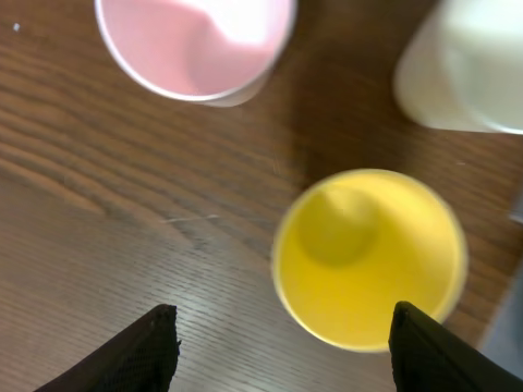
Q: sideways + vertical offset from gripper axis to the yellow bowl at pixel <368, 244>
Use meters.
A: right: 0.058 m, down: 0.051 m
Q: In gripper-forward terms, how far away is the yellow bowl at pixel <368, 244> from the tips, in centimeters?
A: 11.4 cm
